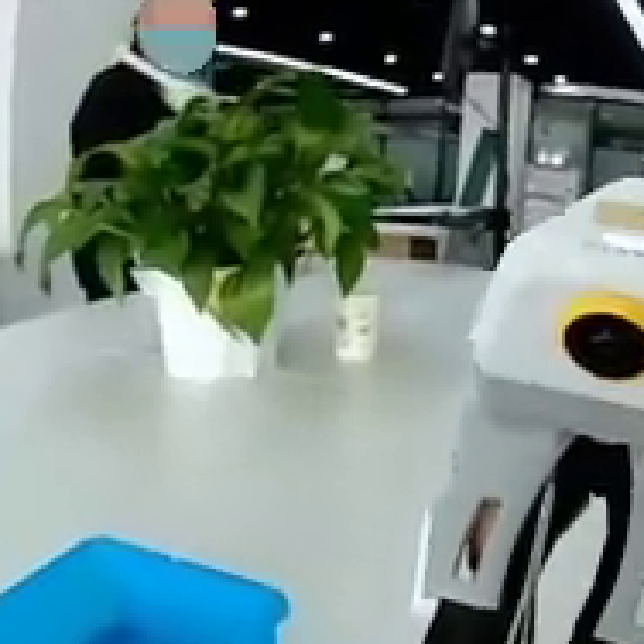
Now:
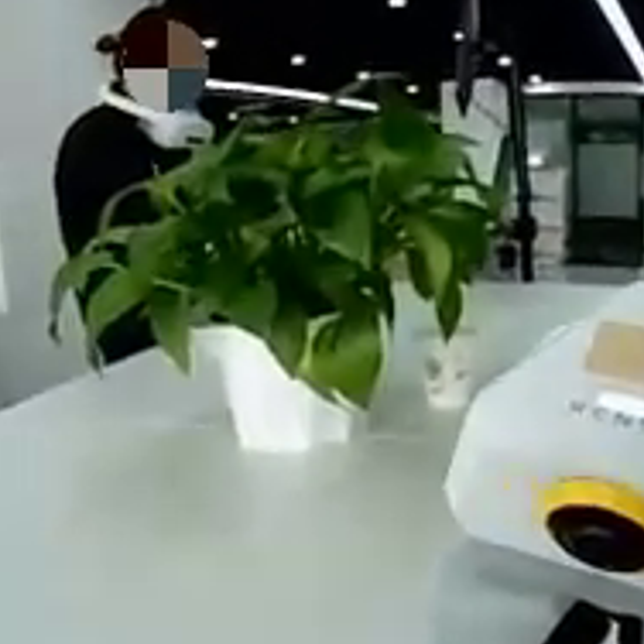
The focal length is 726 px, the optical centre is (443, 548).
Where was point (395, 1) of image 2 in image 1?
out of view
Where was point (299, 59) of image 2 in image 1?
[327, 37]
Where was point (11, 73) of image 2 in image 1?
[41, 23]
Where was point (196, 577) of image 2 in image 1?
[93, 460]
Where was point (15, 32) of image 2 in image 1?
out of view
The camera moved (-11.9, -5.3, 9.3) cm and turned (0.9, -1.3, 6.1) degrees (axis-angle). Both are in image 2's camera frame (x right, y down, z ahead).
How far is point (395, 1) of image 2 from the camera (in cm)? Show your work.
Same point in image 1: out of view, so can't triangulate
Depth by eye ≈ 383.3 cm
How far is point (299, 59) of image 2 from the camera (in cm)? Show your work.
Same point in image 1: (327, 37)
Lens distortion: too large to triangulate
Depth by eye ≈ 437.6 cm
